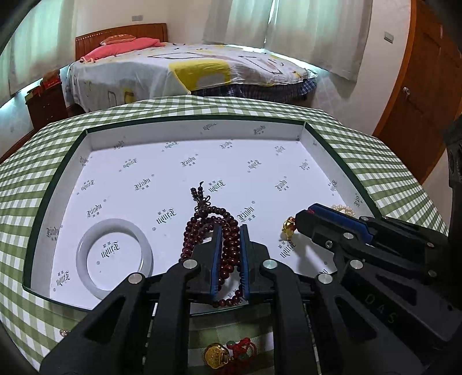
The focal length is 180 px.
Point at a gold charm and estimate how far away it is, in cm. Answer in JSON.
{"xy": [289, 228], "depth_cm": 14.2}
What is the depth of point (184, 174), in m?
0.186
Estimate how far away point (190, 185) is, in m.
0.176
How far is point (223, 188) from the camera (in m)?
0.180
